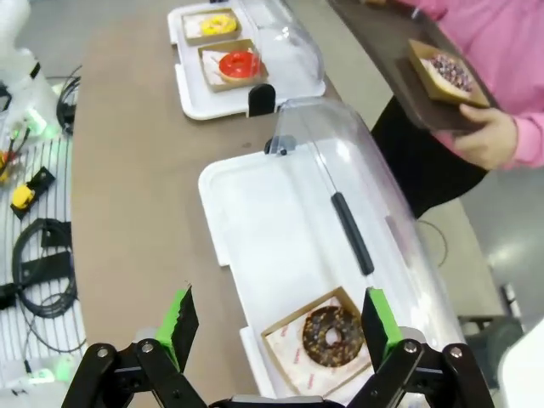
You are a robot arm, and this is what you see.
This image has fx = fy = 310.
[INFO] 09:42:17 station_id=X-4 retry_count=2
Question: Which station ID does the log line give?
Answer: Station X-4

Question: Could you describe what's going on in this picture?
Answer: A gripper with black and green fingers is held over a brown table with white trays that have clear covers. Donuts sit in small cardboard boxes on the trays, and a person in pink stands at the right holding a dark tray with another boxed donut. Part of a white robot arm and some black cables can be seen on the left.

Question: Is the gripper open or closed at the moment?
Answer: It is open.

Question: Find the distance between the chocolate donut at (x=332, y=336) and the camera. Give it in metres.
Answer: roughly 0.418 metres

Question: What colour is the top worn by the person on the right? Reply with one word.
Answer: Pink

